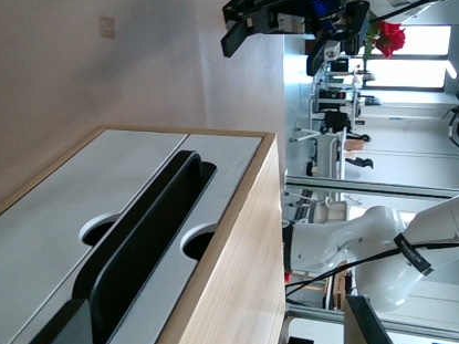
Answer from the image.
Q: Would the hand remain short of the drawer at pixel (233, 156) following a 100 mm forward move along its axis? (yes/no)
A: yes
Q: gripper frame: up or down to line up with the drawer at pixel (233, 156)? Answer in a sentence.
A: Move the gripper up.
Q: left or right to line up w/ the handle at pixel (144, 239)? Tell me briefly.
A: My answer: left.
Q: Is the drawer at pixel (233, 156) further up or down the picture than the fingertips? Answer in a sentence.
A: In the picture, the drawer at pixel (233, 156) appears further up.
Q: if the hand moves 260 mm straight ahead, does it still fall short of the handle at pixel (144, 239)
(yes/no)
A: no
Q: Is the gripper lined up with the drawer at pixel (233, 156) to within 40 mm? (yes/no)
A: yes
